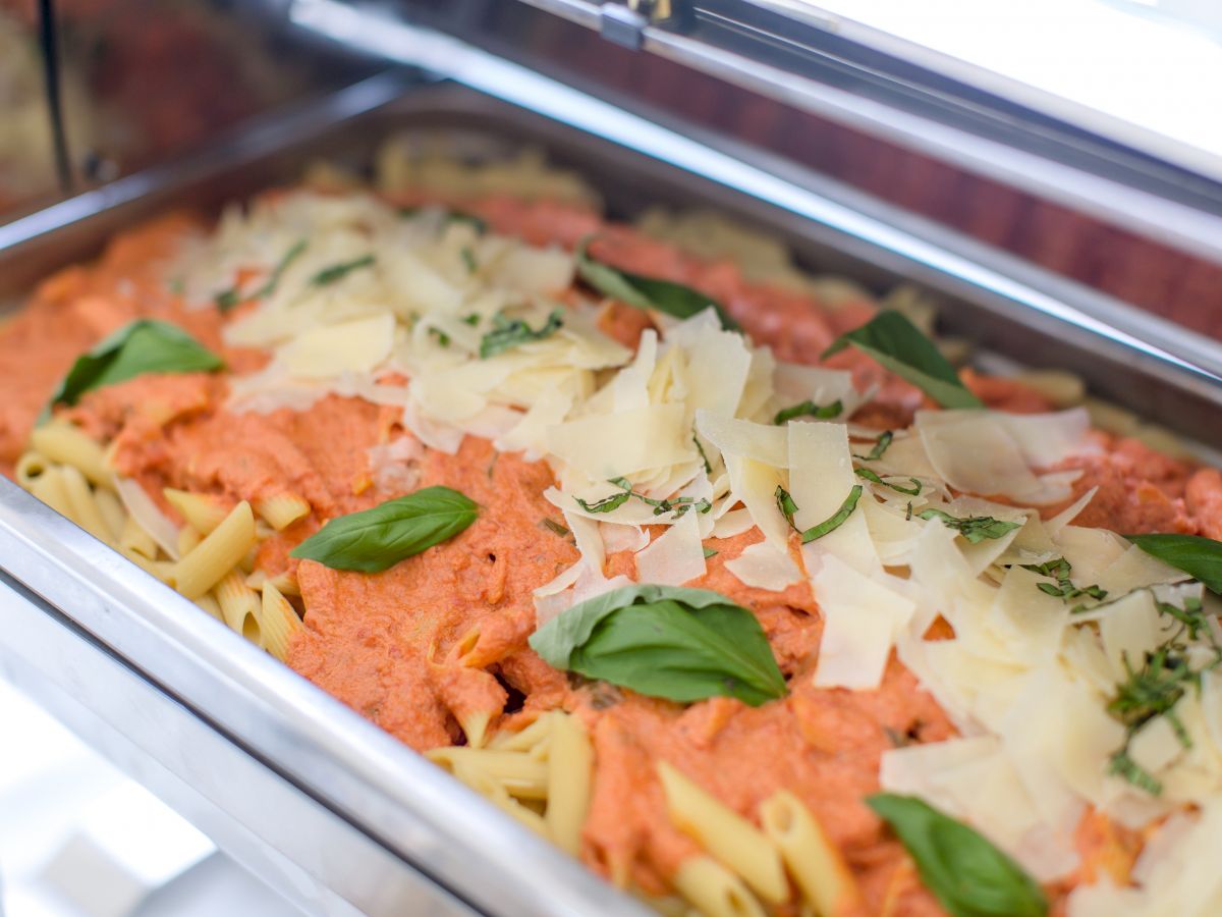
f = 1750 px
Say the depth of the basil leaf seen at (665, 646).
0.428 metres
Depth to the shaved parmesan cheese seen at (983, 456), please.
0.501 metres
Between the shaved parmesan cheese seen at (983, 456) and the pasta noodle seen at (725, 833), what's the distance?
0.159 metres
